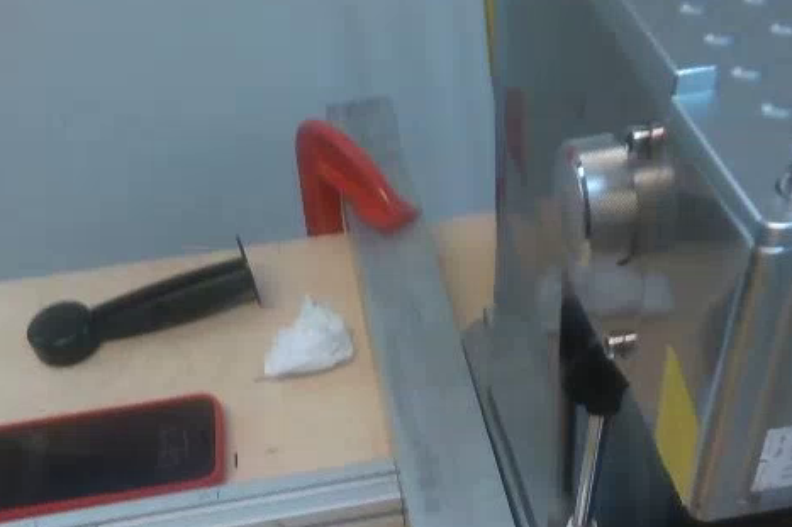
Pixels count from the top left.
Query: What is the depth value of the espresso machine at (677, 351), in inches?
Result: 11.0 in.
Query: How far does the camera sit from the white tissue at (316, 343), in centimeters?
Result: 65.3 cm.
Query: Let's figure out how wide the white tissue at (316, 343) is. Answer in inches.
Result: 1.5 in.
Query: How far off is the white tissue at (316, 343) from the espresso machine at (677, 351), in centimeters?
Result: 39.2 cm.
